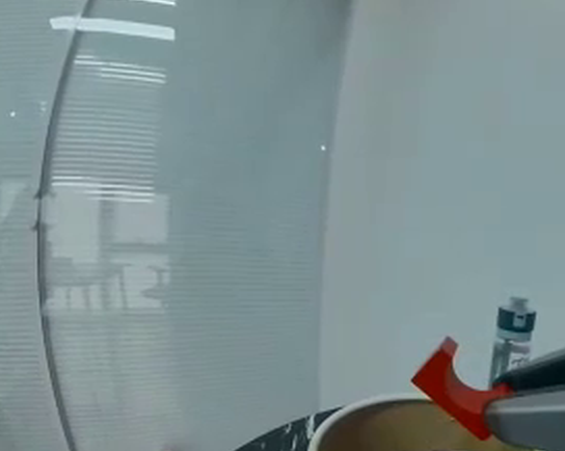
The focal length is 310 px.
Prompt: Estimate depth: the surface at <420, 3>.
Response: It's 1242 mm away.

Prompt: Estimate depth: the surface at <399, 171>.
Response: It's 1144 mm away.

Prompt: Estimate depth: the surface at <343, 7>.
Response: It's 1433 mm away.

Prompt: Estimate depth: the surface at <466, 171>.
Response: It's 857 mm away.

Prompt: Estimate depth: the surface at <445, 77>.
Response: It's 1010 mm away.

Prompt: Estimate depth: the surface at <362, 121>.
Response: It's 1406 mm away.

